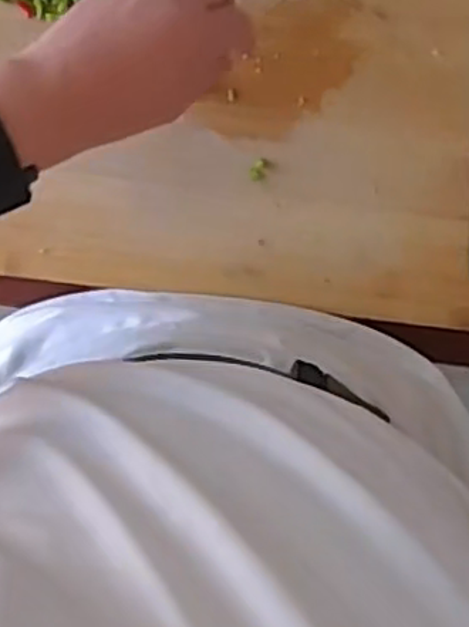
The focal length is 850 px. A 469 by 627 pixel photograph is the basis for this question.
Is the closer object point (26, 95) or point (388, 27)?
point (26, 95)

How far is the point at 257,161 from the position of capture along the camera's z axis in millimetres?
542

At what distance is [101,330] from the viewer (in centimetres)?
50.0

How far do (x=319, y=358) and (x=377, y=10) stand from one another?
0.222 metres

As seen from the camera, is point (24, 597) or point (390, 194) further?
point (390, 194)

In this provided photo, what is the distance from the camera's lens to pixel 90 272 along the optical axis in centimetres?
57.5

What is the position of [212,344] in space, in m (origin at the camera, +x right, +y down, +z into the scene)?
(-0.012, 0.015, 0.461)

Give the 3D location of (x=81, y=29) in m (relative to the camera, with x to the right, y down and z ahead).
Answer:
(-0.075, -0.139, 0.399)

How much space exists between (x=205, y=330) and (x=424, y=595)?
0.203 m

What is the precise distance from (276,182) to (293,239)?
3.9 cm

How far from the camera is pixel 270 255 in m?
0.561

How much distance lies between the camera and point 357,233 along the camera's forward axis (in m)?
0.560

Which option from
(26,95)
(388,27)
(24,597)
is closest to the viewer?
(24,597)

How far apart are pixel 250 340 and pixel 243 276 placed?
0.108m

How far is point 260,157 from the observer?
1.780ft

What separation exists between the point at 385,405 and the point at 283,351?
0.200 feet

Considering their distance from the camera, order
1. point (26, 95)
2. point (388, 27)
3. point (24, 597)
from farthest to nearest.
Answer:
point (388, 27)
point (26, 95)
point (24, 597)

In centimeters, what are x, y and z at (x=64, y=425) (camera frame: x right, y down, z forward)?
(-6.7, 4.3, 34.6)

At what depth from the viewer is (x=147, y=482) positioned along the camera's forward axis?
0.312 meters

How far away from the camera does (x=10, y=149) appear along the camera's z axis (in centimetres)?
37.5

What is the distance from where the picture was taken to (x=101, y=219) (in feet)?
1.826

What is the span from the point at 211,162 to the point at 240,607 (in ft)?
1.055
